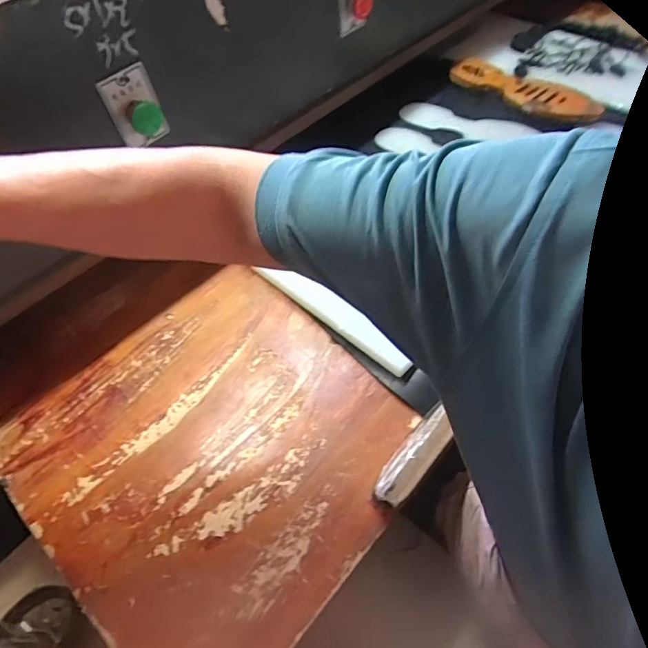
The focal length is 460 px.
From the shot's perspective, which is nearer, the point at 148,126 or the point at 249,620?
the point at 249,620

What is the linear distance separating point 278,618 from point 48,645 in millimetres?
330

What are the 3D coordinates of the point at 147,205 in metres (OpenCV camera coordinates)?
(-0.120, -0.080, 0.316)

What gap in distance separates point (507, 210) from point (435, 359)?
0.362 feet

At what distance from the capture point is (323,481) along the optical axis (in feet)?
1.728

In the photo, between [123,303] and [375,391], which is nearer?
[375,391]

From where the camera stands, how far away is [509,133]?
2.738ft

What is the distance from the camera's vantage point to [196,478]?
0.532 metres

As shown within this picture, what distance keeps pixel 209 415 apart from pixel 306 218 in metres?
0.363

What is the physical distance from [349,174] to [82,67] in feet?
1.316

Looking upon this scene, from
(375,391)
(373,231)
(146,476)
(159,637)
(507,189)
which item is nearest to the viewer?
(507,189)

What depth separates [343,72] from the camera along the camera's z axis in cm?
82.4

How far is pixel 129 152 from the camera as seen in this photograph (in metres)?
0.330

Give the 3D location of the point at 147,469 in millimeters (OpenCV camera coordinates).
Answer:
(-205, 169, 538)

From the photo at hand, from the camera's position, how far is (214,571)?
18.53 inches

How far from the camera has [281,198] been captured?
11.57 inches

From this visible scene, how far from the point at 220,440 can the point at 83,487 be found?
0.158 metres

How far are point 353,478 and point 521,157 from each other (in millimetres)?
394

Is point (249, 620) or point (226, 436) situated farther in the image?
point (226, 436)

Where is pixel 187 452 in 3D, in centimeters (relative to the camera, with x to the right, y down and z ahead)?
(-16.1, 15.2, 54.9)

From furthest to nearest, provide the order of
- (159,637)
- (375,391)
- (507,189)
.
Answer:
(375,391)
(159,637)
(507,189)

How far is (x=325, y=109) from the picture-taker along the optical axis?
781 mm

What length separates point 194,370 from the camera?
0.617m
